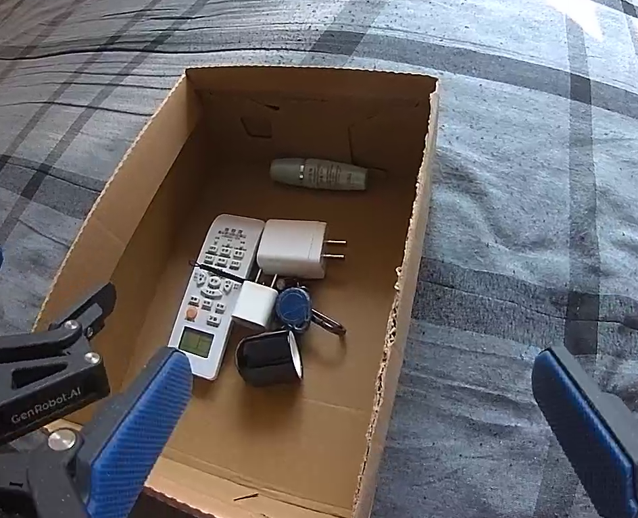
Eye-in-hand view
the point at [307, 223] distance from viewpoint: 32.4cm
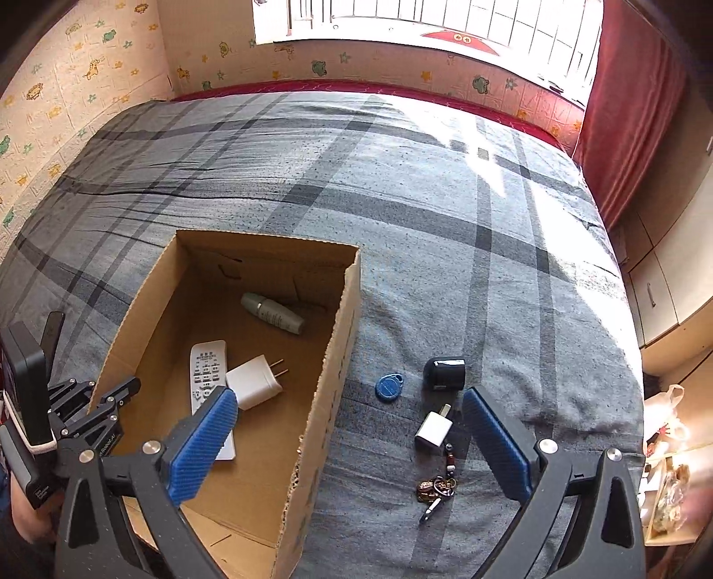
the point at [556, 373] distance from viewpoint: 28.2cm
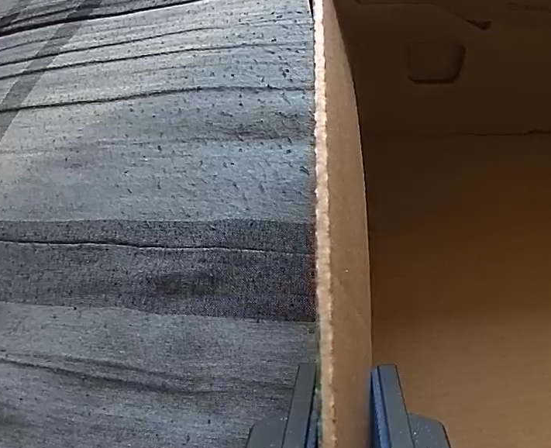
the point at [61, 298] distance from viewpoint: 23.0cm
